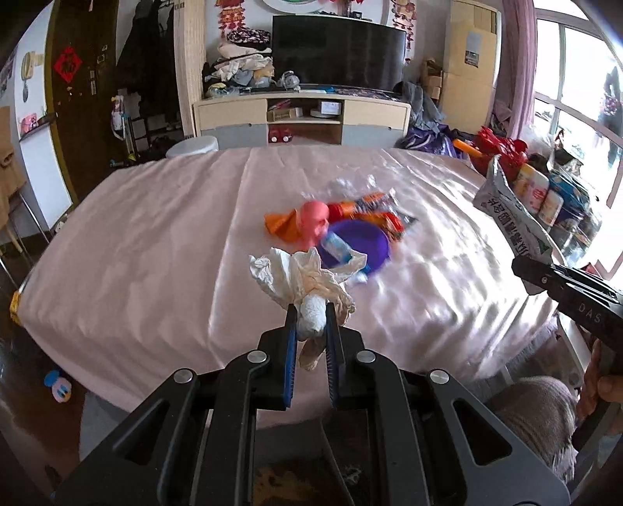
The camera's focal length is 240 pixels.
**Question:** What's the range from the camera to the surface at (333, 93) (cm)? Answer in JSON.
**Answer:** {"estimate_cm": 133.9}

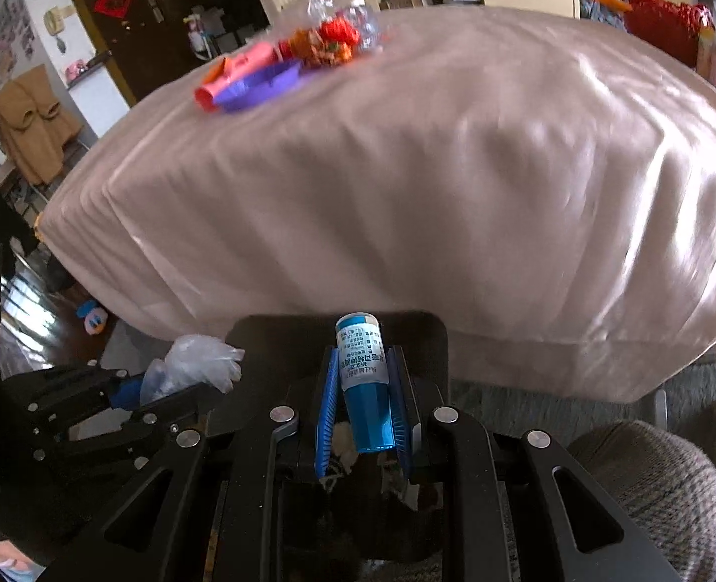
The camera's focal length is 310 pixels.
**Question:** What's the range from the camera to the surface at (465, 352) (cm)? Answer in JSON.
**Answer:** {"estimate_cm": 26.6}

